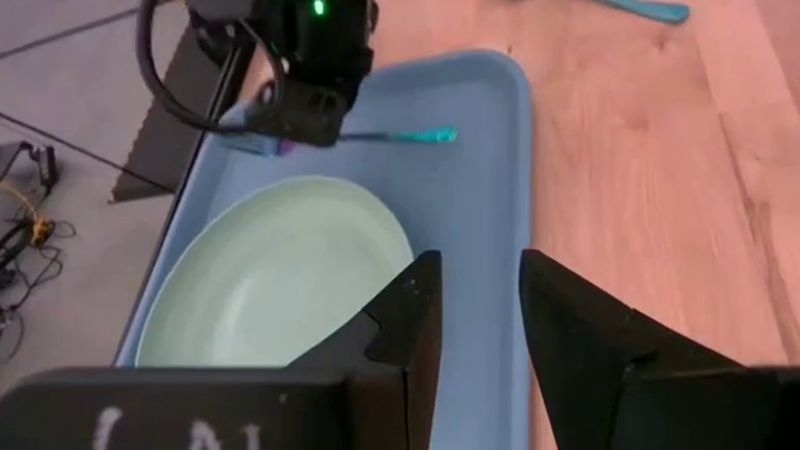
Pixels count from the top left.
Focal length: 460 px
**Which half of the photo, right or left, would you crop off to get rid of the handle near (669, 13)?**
right

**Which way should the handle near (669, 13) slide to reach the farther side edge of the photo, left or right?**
left

